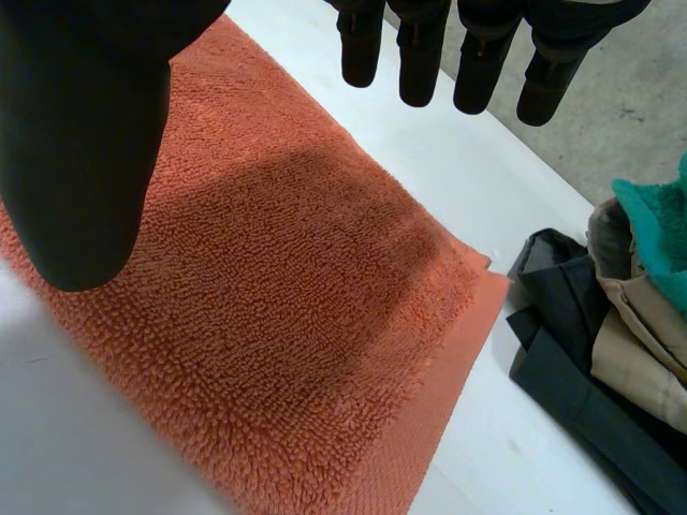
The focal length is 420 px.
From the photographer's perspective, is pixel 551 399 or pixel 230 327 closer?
pixel 230 327

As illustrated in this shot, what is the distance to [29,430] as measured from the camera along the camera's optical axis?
0.100m

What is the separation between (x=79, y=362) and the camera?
0.115 metres

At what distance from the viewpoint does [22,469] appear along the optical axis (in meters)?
0.095

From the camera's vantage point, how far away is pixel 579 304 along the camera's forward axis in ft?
0.723

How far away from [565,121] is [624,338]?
17.67 inches

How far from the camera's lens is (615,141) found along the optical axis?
542 millimetres

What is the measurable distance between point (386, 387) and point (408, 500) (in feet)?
0.126

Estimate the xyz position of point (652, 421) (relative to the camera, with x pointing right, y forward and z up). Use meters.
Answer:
(0.149, 0.199, -0.080)

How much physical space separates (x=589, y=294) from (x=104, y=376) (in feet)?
0.728

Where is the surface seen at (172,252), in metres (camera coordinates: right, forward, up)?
(-0.059, 0.148, 0.000)

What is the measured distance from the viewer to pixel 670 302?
184 mm

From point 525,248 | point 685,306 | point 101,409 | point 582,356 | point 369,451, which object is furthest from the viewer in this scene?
point 525,248

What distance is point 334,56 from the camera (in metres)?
0.370

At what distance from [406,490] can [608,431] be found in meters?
0.115

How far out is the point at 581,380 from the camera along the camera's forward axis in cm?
20.6

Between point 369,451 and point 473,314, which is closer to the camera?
point 369,451

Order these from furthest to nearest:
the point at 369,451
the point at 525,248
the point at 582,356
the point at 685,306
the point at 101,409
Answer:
the point at 525,248 → the point at 582,356 → the point at 685,306 → the point at 369,451 → the point at 101,409

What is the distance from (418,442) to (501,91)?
554mm

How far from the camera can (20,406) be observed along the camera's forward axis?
102 mm

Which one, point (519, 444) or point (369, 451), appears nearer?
point (369, 451)

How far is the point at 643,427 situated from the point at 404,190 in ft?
0.564

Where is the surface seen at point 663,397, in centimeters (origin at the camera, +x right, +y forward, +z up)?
(14.6, 18.8, -6.5)
